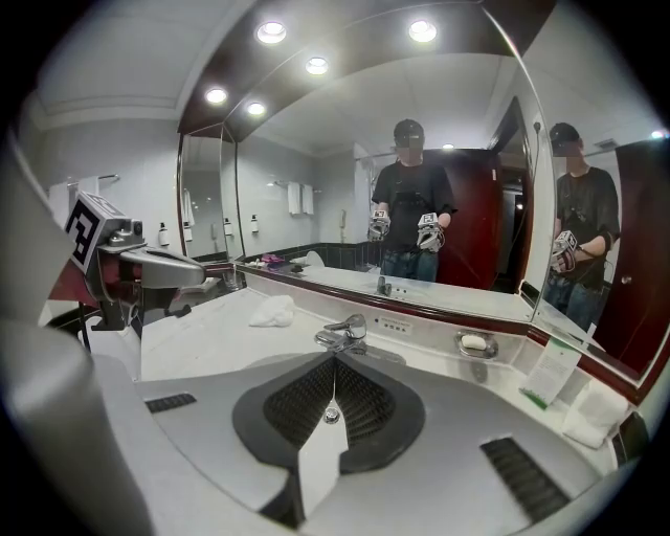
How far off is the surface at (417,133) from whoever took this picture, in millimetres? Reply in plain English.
Around 689mm.

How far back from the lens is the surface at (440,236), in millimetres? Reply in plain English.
The surface at (440,236) sits about 623mm away.

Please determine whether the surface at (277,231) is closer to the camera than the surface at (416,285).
No

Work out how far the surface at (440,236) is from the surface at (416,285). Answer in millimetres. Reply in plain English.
Looks like 312mm.

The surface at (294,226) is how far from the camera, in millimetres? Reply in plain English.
1755mm.

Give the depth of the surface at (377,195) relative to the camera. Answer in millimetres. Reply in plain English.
Maybe 983mm.

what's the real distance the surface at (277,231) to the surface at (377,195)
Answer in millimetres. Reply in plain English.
Best guess: 1084mm.

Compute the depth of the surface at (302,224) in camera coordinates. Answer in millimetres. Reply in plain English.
I'd estimate 1832mm.

